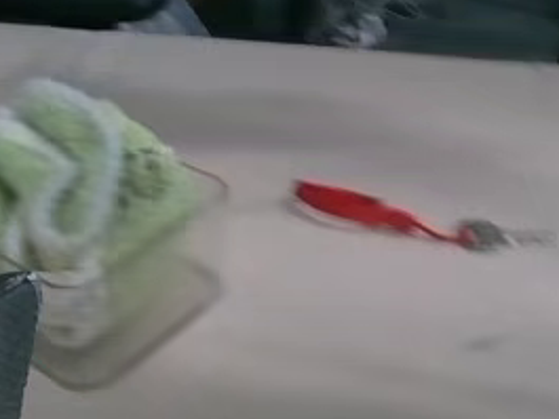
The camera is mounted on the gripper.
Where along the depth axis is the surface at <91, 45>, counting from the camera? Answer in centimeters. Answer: 66.1cm.
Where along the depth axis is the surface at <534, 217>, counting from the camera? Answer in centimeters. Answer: 45.1cm.
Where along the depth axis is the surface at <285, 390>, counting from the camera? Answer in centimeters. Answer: 33.7cm.
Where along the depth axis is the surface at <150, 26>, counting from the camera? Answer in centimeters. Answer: 119.3cm.
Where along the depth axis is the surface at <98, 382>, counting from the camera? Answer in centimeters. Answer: 34.0cm.
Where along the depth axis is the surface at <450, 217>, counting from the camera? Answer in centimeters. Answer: 45.1cm.
